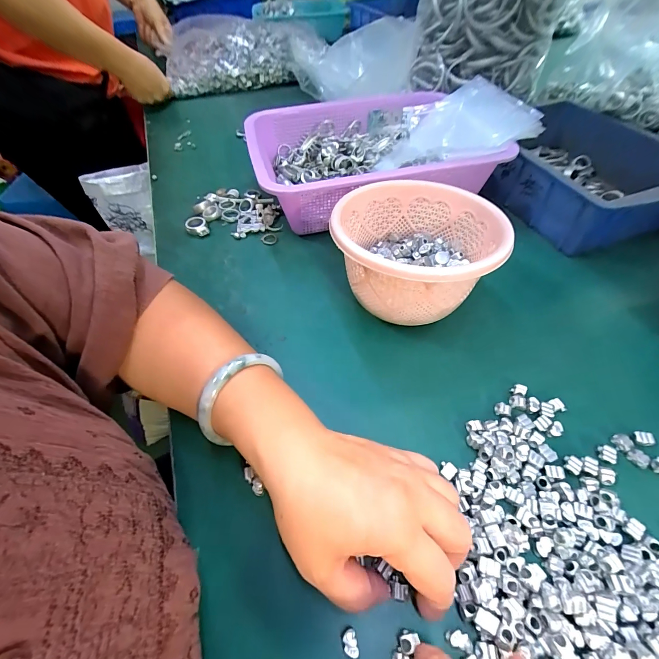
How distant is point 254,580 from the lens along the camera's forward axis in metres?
0.205

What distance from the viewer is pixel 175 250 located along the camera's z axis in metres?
0.401

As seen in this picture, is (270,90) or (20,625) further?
(270,90)

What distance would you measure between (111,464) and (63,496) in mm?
31

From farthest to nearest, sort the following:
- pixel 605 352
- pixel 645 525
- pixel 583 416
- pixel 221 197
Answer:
1. pixel 221 197
2. pixel 605 352
3. pixel 583 416
4. pixel 645 525

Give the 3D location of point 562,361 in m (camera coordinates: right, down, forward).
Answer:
(0.209, 0.029, 0.298)

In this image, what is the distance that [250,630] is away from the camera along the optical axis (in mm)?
193

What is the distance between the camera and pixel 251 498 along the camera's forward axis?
0.233m

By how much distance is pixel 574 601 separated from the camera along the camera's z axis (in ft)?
0.601

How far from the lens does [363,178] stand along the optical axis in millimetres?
341

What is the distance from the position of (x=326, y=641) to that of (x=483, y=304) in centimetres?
29.0

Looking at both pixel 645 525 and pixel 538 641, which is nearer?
pixel 538 641

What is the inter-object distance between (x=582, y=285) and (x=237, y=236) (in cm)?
39.9

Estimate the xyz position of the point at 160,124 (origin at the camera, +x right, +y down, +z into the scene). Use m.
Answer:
(-0.324, -0.392, 0.638)

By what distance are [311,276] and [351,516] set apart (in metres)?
0.257

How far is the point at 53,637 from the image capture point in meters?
0.122

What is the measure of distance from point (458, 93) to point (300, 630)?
0.614 meters

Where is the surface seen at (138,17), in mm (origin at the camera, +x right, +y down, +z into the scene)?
(-423, -689, 737)

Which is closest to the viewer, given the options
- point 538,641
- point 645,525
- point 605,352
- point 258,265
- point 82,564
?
point 82,564

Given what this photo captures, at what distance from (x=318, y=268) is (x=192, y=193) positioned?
252 mm

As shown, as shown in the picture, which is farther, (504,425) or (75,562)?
(504,425)

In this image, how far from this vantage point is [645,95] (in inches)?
17.36

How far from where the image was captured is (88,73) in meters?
0.649
